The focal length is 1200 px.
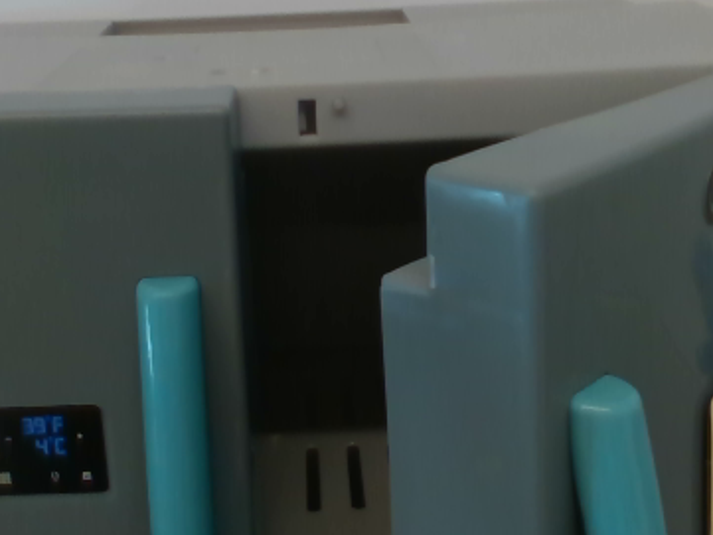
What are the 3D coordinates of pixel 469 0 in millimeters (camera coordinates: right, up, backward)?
(54, 127, -575)

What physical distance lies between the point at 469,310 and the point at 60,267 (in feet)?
0.43

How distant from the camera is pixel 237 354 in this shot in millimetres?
345

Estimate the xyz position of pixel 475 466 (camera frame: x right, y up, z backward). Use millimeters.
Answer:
(26, -44, -268)

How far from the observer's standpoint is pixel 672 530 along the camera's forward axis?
32.1 centimetres

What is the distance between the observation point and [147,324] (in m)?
0.33

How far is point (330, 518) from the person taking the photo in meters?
0.44

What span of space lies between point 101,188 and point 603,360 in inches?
5.62

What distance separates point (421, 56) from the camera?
0.40 meters

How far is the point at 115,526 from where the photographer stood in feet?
1.17

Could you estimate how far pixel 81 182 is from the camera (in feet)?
1.07

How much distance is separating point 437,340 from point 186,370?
0.312 ft

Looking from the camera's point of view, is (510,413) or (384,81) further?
(384,81)

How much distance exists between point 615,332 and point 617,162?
3.8 centimetres

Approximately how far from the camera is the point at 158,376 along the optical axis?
33.1 centimetres

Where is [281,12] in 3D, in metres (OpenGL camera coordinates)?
(-0.036, 0.122, -0.572)

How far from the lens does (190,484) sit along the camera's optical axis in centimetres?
33.9

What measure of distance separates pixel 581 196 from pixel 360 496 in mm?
224

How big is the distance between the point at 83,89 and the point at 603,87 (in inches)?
5.97
